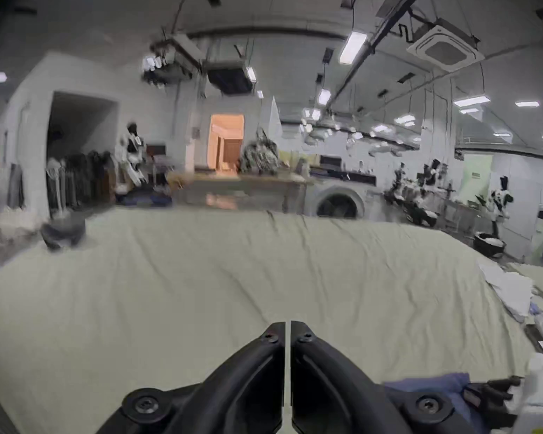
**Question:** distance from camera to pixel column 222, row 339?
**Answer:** 25.8 centimetres

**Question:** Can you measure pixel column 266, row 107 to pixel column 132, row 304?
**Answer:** 670.7 centimetres

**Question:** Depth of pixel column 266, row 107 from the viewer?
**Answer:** 588.7 centimetres

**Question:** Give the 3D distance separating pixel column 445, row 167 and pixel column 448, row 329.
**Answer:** 734.1 centimetres

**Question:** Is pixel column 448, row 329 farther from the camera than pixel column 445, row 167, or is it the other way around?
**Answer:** pixel column 445, row 167

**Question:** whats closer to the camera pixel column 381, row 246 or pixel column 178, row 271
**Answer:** pixel column 178, row 271

